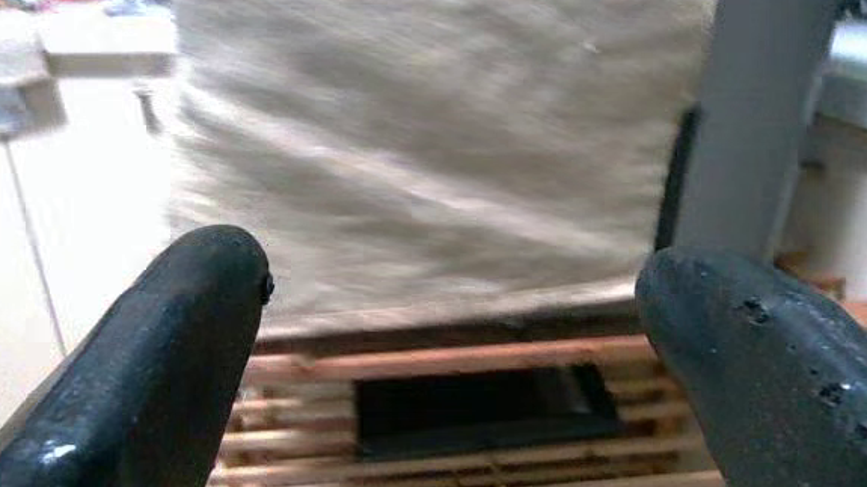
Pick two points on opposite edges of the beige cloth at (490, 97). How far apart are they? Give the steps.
True size ≈ 29.7 cm
Edges: (186, 97), (692, 97)
Size in the image = 692 − 186 = 506 px
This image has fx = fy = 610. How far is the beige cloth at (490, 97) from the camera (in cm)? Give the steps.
Distance = focal length × true size ÷ size in the image = 610 × 29.7 ÷ 506 = 35.8 cm
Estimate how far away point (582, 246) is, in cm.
39.4
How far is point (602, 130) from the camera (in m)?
0.36
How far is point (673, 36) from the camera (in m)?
0.34
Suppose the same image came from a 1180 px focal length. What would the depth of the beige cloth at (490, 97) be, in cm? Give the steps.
Distance = focal length × true size ÷ size in the image = 1180 × 29.7 ÷ 506 = 69.3 cm
